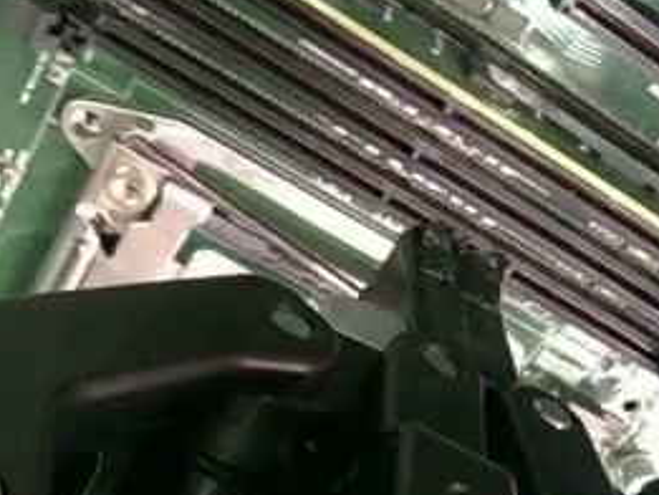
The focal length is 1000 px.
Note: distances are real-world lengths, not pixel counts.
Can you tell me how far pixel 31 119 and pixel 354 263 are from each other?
6.7 cm

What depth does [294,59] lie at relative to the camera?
0.586ft

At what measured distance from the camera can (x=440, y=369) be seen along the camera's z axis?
12.0 cm

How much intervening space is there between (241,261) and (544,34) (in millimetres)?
70

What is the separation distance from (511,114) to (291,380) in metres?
0.067

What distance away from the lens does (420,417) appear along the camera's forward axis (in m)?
0.108

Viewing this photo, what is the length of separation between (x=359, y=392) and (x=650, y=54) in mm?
89

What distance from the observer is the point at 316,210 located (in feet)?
0.638

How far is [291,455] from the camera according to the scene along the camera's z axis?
0.110 meters

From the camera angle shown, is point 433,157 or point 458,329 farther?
point 433,157

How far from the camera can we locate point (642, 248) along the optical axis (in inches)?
7.52

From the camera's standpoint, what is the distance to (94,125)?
0.191 meters

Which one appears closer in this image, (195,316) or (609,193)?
(195,316)

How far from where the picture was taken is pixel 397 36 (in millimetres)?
152

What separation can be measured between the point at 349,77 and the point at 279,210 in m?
0.029

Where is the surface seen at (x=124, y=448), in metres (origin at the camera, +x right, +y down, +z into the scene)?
(-0.021, 0.020, 0.100)

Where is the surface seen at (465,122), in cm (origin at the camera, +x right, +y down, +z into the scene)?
(2.5, -2.2, 18.2)

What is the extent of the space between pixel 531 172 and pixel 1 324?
116mm

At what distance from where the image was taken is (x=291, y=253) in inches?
7.75

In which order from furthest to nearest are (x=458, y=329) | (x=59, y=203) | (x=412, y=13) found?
(x=59, y=203) → (x=412, y=13) → (x=458, y=329)

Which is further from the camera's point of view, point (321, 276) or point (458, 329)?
point (321, 276)

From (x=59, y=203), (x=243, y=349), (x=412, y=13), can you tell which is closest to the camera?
(x=243, y=349)

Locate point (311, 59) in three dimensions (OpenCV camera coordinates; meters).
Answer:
(-0.003, -0.033, 0.182)
